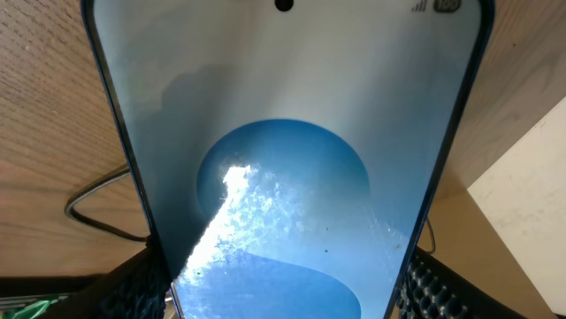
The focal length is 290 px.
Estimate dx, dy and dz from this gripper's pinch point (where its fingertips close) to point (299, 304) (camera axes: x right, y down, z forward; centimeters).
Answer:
(0.6, 1.6, 0.3)

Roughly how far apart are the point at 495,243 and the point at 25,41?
102.8 cm

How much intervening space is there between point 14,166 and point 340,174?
0.210 m

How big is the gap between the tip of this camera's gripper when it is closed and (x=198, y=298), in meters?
0.032

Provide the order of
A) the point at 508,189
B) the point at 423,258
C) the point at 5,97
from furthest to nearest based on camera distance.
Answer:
the point at 508,189
the point at 5,97
the point at 423,258

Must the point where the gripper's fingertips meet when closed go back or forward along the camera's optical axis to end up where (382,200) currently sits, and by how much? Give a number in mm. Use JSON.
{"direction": "back", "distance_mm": 22}

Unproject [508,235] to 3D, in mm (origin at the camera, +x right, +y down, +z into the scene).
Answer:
(601, 202, 764)

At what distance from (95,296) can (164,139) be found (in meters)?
0.039

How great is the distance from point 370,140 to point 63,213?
281 millimetres

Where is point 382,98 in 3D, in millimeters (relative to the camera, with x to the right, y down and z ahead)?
(21, -13, 62)

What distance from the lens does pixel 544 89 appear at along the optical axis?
0.362 meters

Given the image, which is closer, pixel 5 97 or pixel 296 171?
pixel 296 171

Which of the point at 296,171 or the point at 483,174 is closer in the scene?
the point at 296,171

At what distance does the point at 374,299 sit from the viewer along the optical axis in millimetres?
94

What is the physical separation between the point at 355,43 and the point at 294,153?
1.06 inches

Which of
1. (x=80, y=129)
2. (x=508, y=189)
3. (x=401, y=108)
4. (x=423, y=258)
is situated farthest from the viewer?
(x=508, y=189)

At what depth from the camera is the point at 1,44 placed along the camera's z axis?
0.382 ft

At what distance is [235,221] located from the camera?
78mm

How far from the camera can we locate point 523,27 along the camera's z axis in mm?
227

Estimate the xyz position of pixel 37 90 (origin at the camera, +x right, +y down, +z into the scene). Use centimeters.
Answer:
(-12.1, -3.4, 13.8)

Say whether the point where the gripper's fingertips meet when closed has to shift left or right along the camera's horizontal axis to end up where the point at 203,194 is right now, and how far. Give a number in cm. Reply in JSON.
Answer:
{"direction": "left", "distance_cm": 2.0}

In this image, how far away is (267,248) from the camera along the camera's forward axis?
83 mm

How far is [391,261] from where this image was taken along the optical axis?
0.084 metres

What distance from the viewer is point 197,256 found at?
0.086 metres

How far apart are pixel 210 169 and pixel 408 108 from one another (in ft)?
0.158

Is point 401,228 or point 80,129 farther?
point 80,129

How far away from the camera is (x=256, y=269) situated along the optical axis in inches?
3.48
